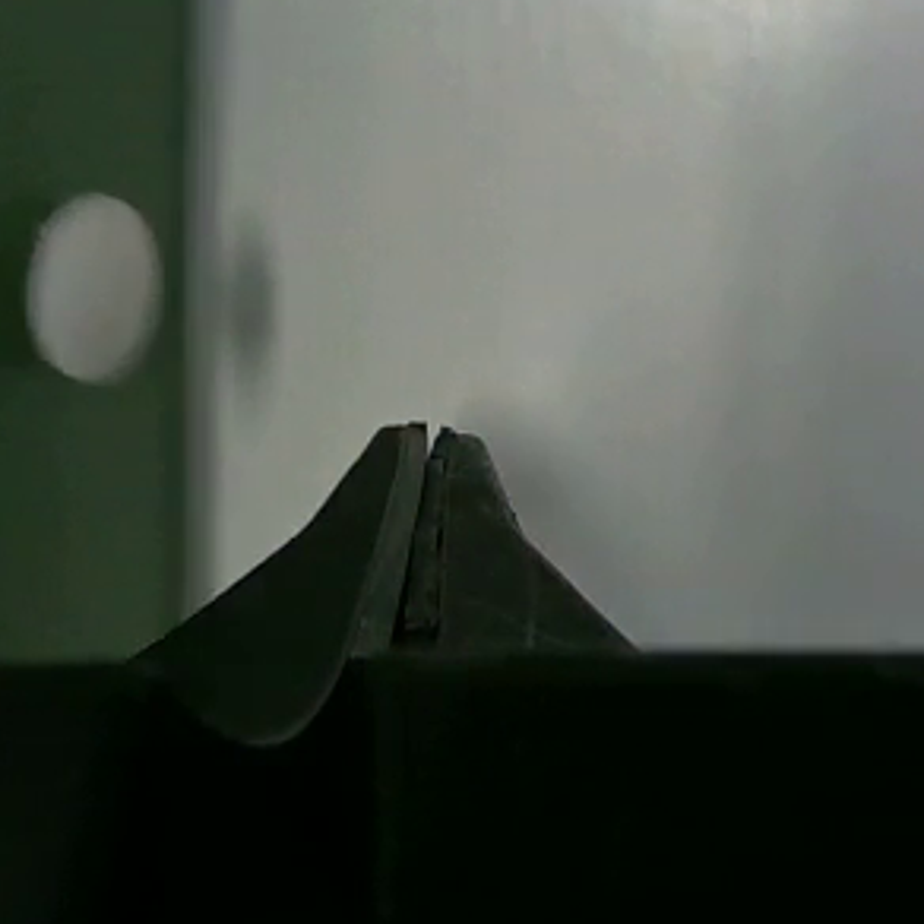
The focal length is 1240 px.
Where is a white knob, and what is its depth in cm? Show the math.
Position in the image: (99, 280)
Opposite edges: (94, 194), (94, 381)
Size in pixels = 381 - 194 = 187 px
Real size ≈ 2.2 cm
Distance from the camera = focal length × real size / size in pixels = 1240 × 2.2 / 187 = 14.6 cm
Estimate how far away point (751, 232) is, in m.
0.156
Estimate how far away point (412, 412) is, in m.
0.174
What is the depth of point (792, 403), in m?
0.159
